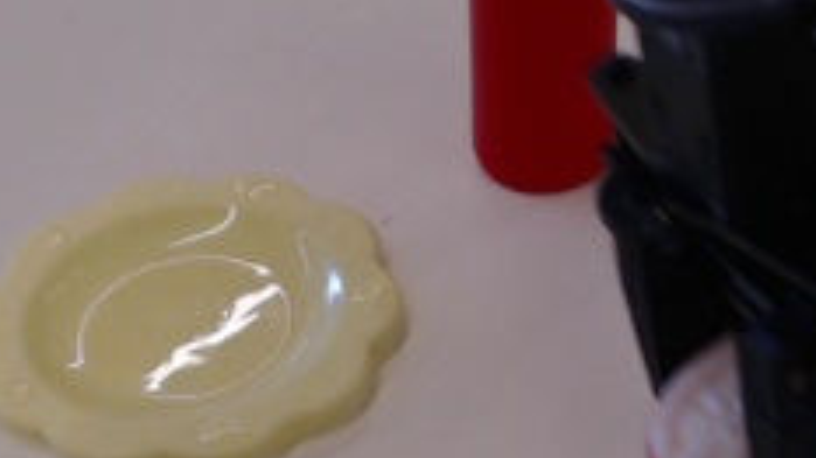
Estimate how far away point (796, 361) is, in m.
0.372
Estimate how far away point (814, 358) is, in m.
0.373
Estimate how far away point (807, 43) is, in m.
0.358
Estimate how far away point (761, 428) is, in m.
0.389
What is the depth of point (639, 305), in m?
0.420
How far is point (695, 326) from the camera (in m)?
0.429
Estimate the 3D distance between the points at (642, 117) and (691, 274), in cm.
3.5
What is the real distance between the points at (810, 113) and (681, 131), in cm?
2.3
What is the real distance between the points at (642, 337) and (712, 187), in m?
0.063
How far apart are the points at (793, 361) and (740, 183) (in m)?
0.032
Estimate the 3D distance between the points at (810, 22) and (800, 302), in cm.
4.8
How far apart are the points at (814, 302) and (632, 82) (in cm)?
6.9
